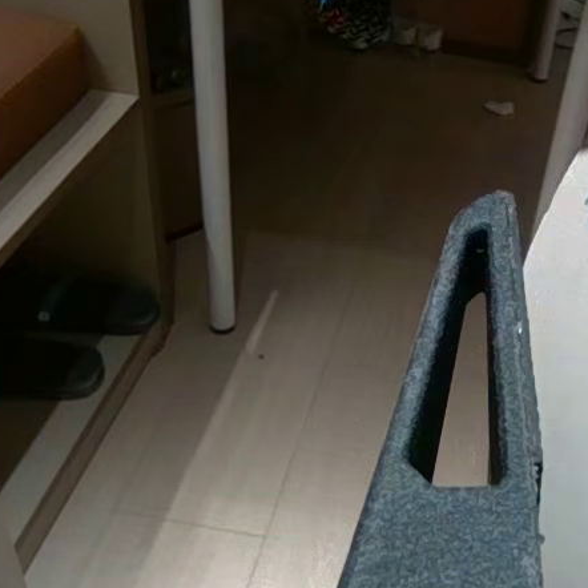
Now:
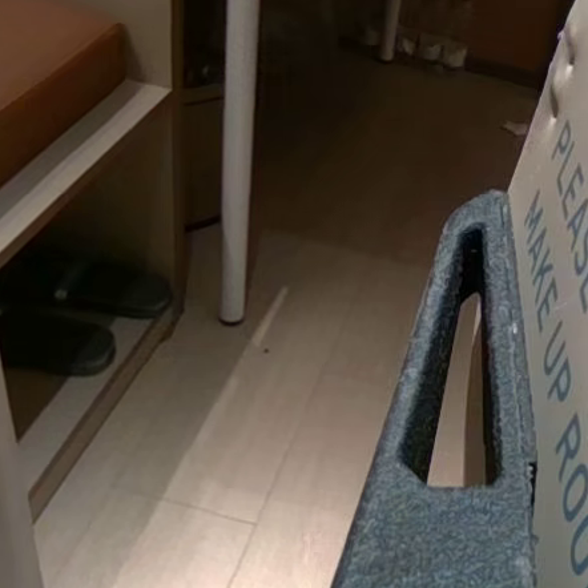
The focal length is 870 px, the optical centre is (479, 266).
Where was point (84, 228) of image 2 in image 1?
[62, 246]
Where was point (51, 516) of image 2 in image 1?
[52, 547]
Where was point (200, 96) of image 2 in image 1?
[171, 101]
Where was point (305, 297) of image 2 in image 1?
[297, 298]
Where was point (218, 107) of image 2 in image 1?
[191, 110]
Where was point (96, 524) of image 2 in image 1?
[100, 551]
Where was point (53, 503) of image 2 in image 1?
[53, 533]
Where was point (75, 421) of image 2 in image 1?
[69, 445]
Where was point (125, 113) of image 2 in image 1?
[92, 125]
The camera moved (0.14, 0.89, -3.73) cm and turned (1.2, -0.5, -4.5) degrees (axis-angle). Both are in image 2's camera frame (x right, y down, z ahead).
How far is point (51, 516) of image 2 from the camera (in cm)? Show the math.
Match in image 1: (52, 547)
Lens distortion: small
With the camera's turn undone = (52, 547) rotated by (-1.2, 0.5, 4.5) degrees = (37, 532)
Disparity in y = 532 - 516 = 16 px
Pixels from centre = 532 - 266 = 266 px
Depth = (focal length * move down - pixels from centre * move ahead) / disparity = (870 * 0.89 - 266 * (-3.73)) / 16 = (774.3 - (-992.18)) / 16 = 1766.48 / 16 = 110.4 cm
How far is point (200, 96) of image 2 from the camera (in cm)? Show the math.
Match in image 1: (171, 101)
Lens distortion: small
With the camera's turn undone = (171, 101) rotated by (-1.2, 0.5, 4.5) degrees = (194, 97)
Disparity in x = 194 - 200 = -6 px, too small to triangulate
Depth: about 135.4 cm
